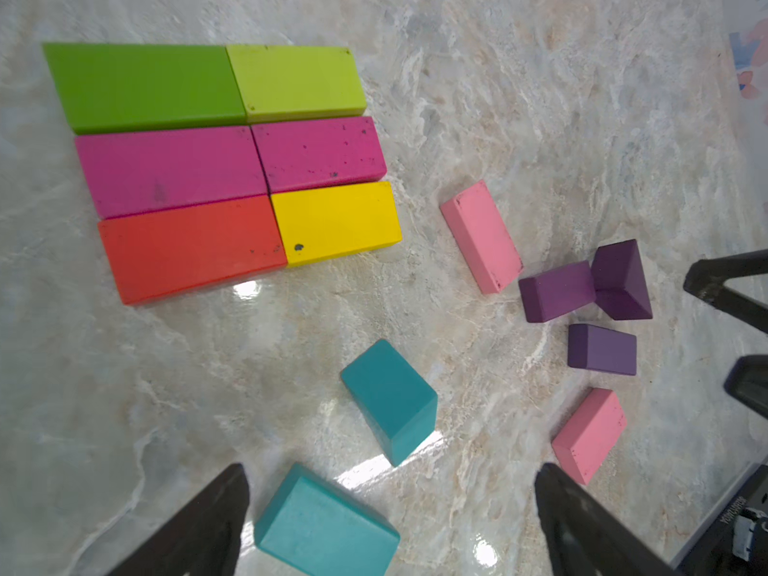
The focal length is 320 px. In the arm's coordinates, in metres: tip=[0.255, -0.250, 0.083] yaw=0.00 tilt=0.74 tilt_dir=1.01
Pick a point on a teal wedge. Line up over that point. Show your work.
Teal wedge: at (389, 399)
Going straight down, the gripper lands at: (331, 421)
Offset right in the image ≈ 0.022 m
Offset up in the image ≈ 0.011 m
Image right, in the arm's axes = (cos(yaw), sin(yaw)) = (cos(0.00), sin(0.00)) = (1.000, 0.000)
Image up, in the arm's axes = (-sin(yaw), cos(yaw)) = (0.000, 1.000)
Move = offset right × image right + offset up × image up = 0.022 × (1.000, 0.000) + 0.011 × (0.000, 1.000) = (0.022, 0.011) m
New position = tip + move = (0.255, -0.250) + (0.022, 0.011) = (0.277, -0.239) m
Length of the move = √(0.022² + 0.011²) = 0.025 m
Lined up already (within 0.02 m)? 0.025 ≥ 0.02, so no
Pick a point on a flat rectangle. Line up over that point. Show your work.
Flat rectangle: at (239, 165)
Going straight down, the gripper lands at: (331, 421)
Offset right in the image ≈ -0.047 m
Offset up in the image ≈ 0.106 m
Image right, in the arm's axes = (cos(yaw), sin(yaw)) = (cos(0.00), sin(0.00)) = (1.000, 0.000)
Image up, in the arm's axes = (-sin(yaw), cos(yaw)) = (0.000, 1.000)
Move = offset right × image right + offset up × image up = -0.047 × (1.000, 0.000) + 0.106 × (0.000, 1.000) = (-0.047, 0.106) m
New position = tip + move = (0.255, -0.250) + (-0.047, 0.106) = (0.208, -0.144) m
Length of the move = √((-0.047)² + 0.106²) = 0.116 m
Lined up already (within 0.02 m)? 0.116 ≥ 0.02, so no
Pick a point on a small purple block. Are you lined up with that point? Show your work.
Small purple block: at (600, 349)
Going straight down, the gripper lands at: (331, 421)
Offset right in the image ≈ 0.191 m
Offset up in the image ≈ 0.030 m
Image right, in the arm's axes = (cos(yaw), sin(yaw)) = (cos(0.00), sin(0.00)) = (1.000, 0.000)
Image up, in the arm's axes = (-sin(yaw), cos(yaw)) = (0.000, 1.000)
Move = offset right × image right + offset up × image up = 0.191 × (1.000, 0.000) + 0.030 × (0.000, 1.000) = (0.191, 0.030) m
New position = tip + move = (0.255, -0.250) + (0.191, 0.030) = (0.446, -0.220) m
Length of the move = √(0.191² + 0.030²) = 0.193 m
Lined up (within 0.02 m)? 0.193 ≥ 0.02, so no
